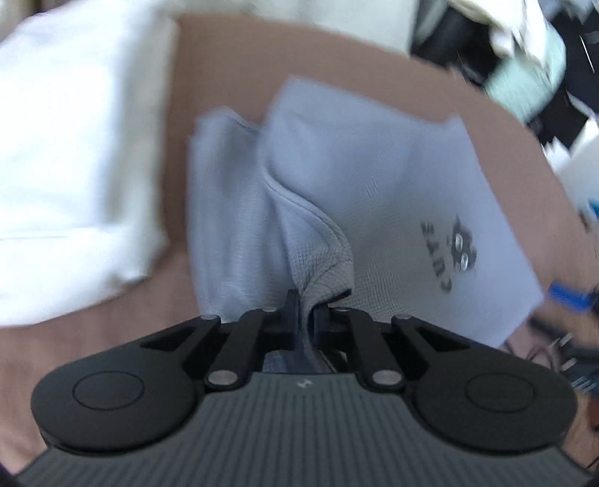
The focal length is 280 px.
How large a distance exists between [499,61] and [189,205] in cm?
119.9

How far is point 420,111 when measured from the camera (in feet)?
1.22

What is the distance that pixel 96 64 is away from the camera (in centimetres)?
15.0

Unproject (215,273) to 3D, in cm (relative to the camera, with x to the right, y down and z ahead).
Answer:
(-4.7, 2.0, 15.4)

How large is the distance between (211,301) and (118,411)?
0.346ft

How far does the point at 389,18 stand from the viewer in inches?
21.55

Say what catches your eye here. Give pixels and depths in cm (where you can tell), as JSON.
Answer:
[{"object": "light blue garment", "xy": [375, 179]}, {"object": "brown sheet", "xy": [375, 64], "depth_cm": 41.0}, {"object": "dark printed motif", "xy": [455, 250]}]

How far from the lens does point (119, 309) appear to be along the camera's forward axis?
0.14m

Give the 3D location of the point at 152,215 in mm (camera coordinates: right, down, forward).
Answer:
(-95, -14, 166)

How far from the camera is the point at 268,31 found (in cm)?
36.8

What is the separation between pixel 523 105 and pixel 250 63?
1120mm

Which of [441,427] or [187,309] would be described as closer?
[441,427]

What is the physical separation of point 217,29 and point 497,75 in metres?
1.05

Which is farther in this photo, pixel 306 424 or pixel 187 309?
pixel 187 309

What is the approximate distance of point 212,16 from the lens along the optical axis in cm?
35.2

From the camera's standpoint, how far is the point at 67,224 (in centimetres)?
12.4

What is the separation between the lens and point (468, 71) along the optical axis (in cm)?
80.3

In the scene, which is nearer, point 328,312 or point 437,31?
point 328,312
